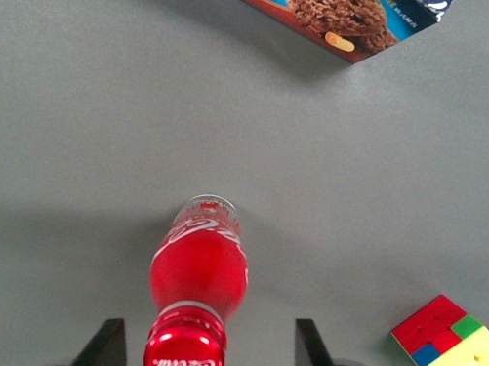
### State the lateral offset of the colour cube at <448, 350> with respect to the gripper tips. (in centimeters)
16.8 centimeters to the right.

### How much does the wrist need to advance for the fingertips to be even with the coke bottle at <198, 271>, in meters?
About 0.010 meters.

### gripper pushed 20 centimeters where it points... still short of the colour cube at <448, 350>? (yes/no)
No.

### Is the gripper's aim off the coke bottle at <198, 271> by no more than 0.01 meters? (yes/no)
No.

